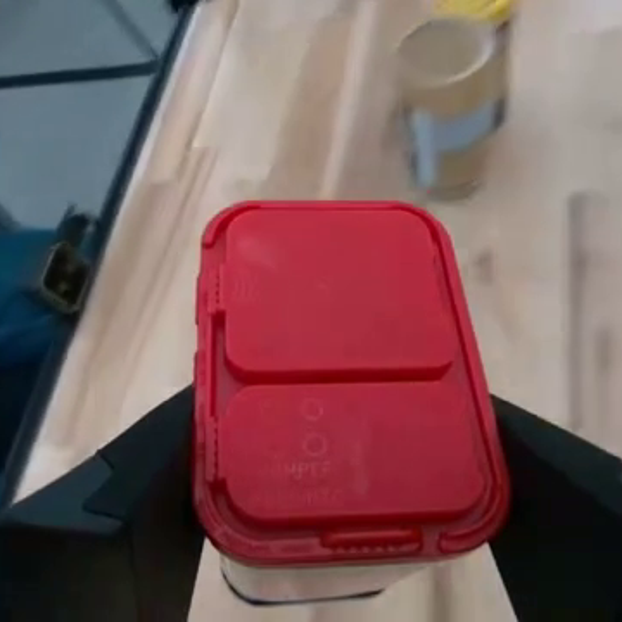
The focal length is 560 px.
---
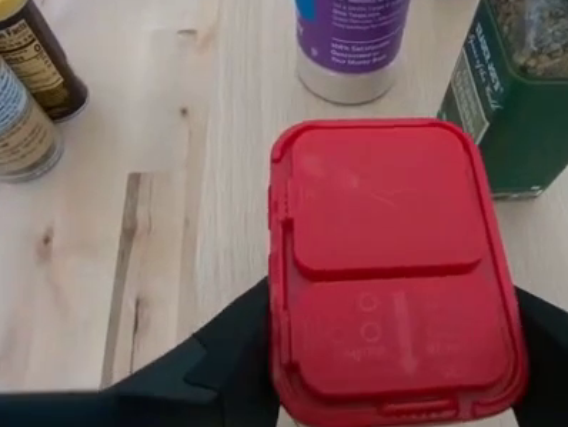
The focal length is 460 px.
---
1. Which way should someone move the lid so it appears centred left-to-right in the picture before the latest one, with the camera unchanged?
left
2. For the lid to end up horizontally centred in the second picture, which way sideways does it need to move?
left
